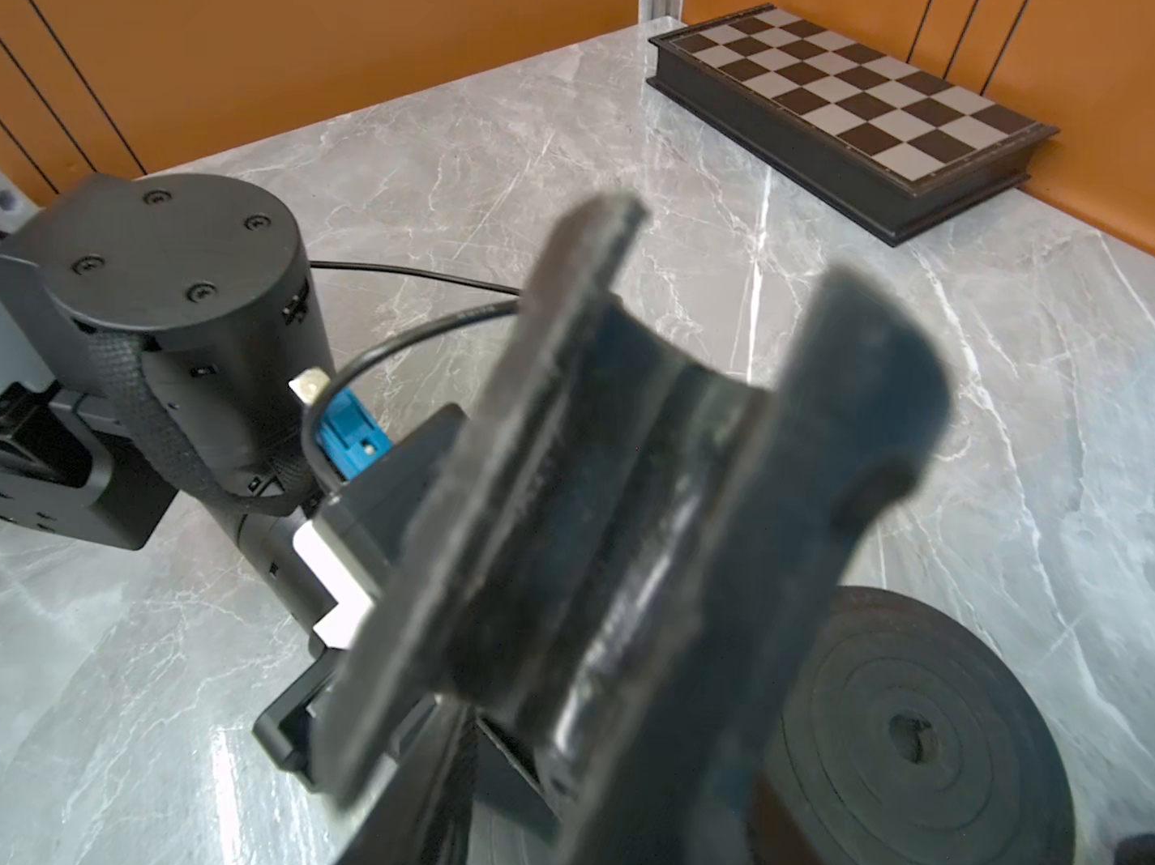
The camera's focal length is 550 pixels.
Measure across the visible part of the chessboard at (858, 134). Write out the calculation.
Actual size ≈ 31.7 cm
Edges: (656, 44), (991, 193)
Apparent size = √((991 − 656)² + (193 − 44)²) = 367 px
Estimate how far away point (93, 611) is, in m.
0.257
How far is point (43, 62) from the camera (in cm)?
45.4
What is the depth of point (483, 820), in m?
0.160
